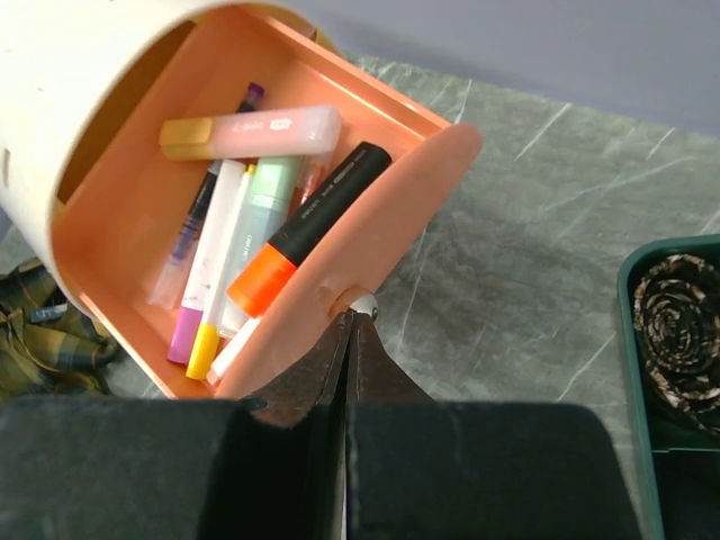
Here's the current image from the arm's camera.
How far is the point at (696, 222) away from the point at (573, 219) (m)?
Answer: 0.085 meters
Tell me the distance from the viewpoint to the point at (671, 504). Give it in m.
Answer: 0.246 meters
what depth is the point at (72, 110) at
Give it in m.
Answer: 0.205 meters
How far does the point at (209, 367) lie from the point of view of this shot (m)?
Answer: 0.236 meters
